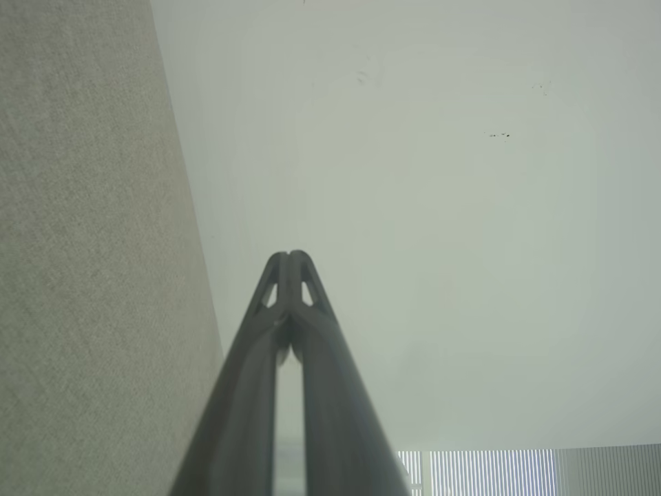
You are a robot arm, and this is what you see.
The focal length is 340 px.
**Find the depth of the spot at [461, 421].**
967mm

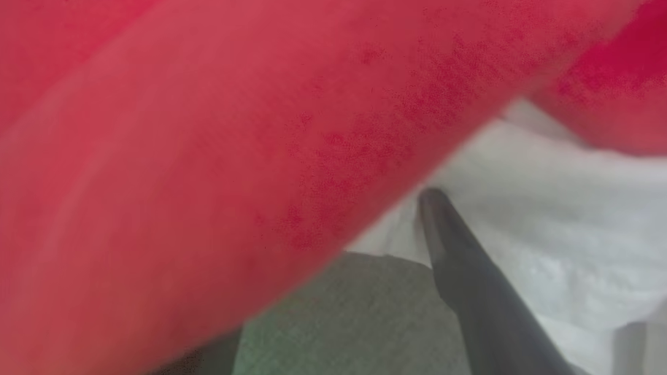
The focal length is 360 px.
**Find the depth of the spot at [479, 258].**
73mm

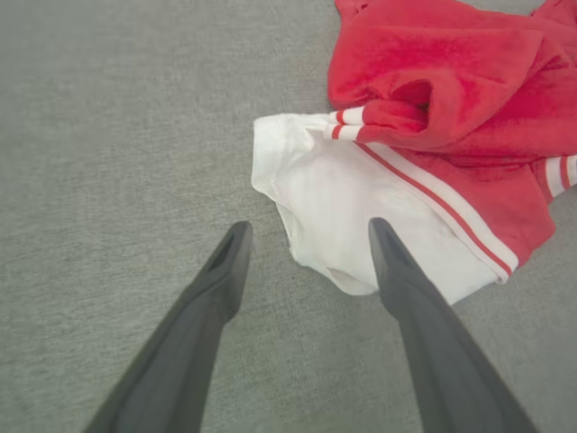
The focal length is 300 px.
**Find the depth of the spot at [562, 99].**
152mm

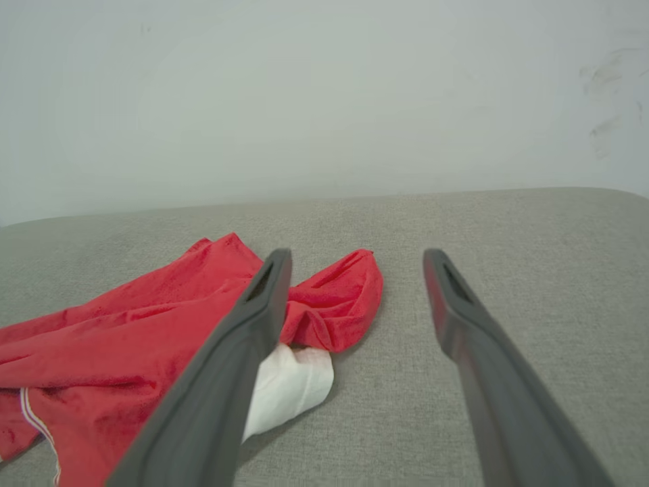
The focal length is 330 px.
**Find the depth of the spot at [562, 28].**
444mm

